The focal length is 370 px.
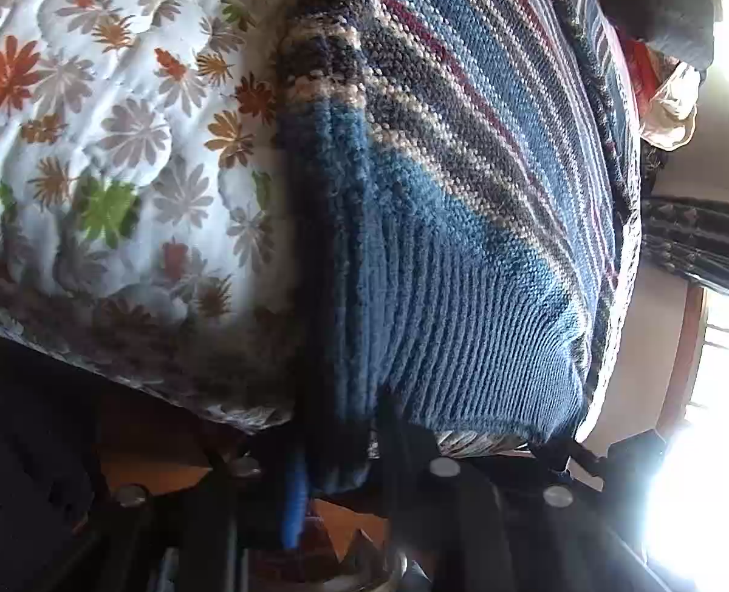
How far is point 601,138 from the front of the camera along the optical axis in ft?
1.132

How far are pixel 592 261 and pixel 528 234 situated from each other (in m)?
0.228

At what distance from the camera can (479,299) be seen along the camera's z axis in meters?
0.161

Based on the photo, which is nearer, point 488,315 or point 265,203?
point 265,203

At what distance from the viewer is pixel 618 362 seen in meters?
2.183

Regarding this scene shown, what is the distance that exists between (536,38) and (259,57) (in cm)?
19.6

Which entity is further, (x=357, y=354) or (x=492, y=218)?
(x=492, y=218)

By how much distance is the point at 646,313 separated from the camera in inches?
84.02

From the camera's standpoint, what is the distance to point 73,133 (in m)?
0.047

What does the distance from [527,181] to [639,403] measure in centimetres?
270.1

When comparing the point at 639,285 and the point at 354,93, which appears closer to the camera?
the point at 354,93

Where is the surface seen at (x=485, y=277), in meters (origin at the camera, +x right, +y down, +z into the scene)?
(0.055, -0.008, 0.163)

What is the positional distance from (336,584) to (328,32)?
43.3 cm

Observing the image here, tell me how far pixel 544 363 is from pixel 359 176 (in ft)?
0.687

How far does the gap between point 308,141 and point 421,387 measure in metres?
0.098

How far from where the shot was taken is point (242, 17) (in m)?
0.075

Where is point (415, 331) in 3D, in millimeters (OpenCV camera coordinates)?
(18, 12, 131)

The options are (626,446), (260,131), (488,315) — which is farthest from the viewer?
(626,446)

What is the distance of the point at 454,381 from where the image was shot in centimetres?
15.8

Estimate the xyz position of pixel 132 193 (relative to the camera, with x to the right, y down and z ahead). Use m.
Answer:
(-0.046, -0.021, 0.062)

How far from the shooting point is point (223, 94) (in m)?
0.074

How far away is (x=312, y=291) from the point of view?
9.6 cm

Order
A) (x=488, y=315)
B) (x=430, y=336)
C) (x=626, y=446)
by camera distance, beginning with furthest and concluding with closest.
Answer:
(x=626, y=446), (x=488, y=315), (x=430, y=336)
